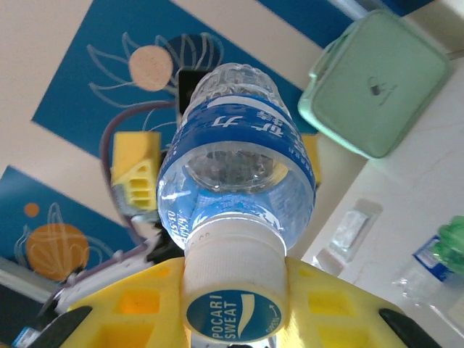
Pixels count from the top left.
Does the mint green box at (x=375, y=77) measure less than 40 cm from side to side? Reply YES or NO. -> YES.
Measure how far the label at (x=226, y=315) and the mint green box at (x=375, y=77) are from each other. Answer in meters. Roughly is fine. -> About 0.65 m.
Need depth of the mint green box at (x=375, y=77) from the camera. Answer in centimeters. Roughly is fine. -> About 58 cm.
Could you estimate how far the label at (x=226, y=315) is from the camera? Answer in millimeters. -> About 61 mm.
